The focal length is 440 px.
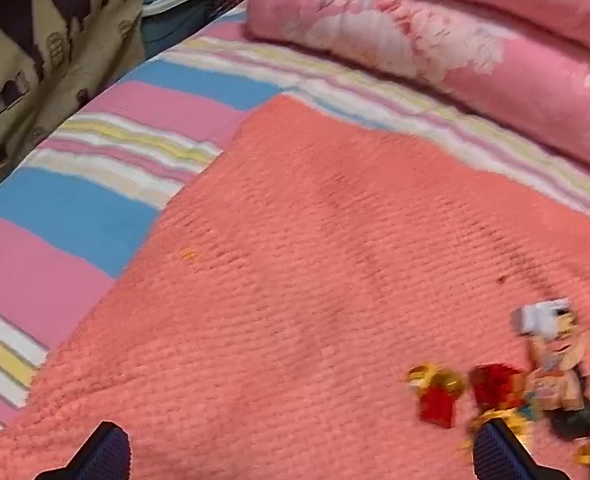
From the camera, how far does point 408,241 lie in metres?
0.351

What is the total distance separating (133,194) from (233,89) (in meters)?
0.198

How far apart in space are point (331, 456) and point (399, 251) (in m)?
0.172

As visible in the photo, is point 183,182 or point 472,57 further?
point 472,57

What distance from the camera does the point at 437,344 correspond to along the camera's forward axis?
0.305m

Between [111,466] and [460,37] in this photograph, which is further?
[460,37]

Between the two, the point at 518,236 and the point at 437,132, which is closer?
the point at 518,236

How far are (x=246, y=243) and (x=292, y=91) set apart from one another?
0.777 ft

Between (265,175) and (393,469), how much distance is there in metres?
0.254

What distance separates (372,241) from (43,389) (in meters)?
0.264

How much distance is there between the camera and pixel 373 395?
0.273 meters

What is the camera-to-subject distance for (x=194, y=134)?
0.416 meters

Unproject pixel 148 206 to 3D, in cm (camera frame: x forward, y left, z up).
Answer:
(34.1, 11.7, 2.9)

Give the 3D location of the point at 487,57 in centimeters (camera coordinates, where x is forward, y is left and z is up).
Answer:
(44.4, -21.6, 21.8)

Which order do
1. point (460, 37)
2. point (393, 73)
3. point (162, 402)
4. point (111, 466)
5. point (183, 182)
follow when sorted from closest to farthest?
point (111, 466), point (162, 402), point (183, 182), point (460, 37), point (393, 73)

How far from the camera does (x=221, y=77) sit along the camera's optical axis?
0.501 metres

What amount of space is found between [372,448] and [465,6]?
484 mm

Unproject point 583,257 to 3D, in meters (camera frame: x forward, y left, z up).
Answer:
(0.350, -0.270, -0.007)

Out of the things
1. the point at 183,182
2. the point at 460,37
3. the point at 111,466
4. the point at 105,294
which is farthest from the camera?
the point at 460,37

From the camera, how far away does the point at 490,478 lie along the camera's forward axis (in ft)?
0.290

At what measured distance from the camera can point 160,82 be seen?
1.593 feet

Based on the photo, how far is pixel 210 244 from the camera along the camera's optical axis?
0.316 metres

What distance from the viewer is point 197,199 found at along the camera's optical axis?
0.340m
